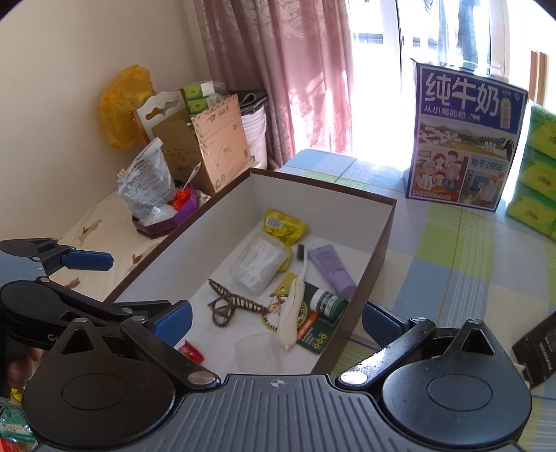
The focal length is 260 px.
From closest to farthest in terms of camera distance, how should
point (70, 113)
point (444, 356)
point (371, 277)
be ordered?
point (444, 356)
point (371, 277)
point (70, 113)

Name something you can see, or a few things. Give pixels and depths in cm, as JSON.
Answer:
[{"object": "purple tube", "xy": [330, 266], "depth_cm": 37.6}, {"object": "plastic bag", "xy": [163, 215], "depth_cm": 96.9}, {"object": "yellow packet", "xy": [285, 224], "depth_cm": 44.3}, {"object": "small green-and-white bottle", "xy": [326, 302], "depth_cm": 32.3}, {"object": "white toothbrush", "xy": [293, 309], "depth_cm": 34.3}, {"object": "blue milk carton", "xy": [466, 139], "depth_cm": 34.5}]

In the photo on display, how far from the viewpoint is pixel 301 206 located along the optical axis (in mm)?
420

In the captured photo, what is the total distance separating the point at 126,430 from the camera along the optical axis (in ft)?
0.115

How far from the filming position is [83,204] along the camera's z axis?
125.4cm

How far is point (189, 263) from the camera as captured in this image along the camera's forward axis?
0.364 meters

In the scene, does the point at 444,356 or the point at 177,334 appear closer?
the point at 444,356

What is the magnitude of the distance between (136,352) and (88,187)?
1611 mm

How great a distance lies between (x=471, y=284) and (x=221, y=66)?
1802 mm

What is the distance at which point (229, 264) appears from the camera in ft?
1.378

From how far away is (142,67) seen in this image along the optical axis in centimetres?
112.7

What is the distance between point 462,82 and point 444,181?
202 millimetres

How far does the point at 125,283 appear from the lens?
0.928 feet

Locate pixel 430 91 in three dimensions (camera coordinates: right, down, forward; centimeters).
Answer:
(26.1, -24.0, 32.1)

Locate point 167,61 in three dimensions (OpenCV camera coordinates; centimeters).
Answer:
(-68.3, -114.6, 131.4)

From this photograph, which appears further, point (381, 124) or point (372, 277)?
point (381, 124)

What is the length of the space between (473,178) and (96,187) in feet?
5.638

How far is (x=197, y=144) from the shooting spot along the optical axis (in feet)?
3.347
